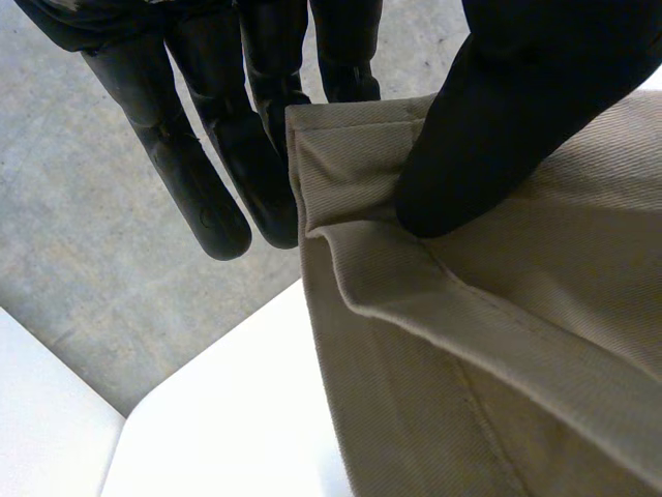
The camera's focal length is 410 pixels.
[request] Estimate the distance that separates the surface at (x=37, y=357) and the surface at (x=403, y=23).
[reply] about 66.2 centimeters
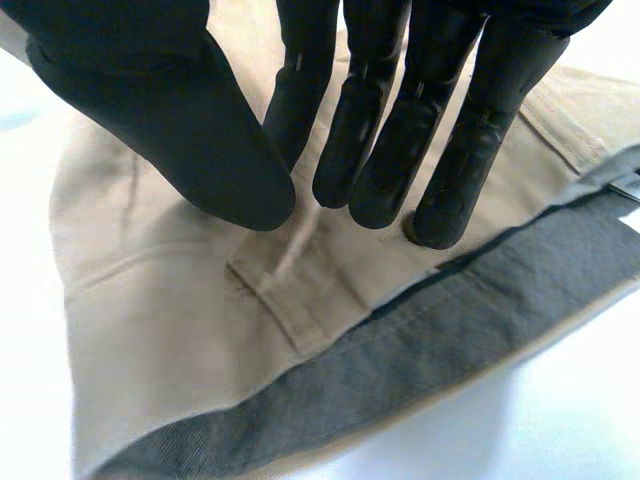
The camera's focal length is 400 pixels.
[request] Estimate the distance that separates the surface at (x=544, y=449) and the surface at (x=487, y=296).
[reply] about 5.4 centimeters
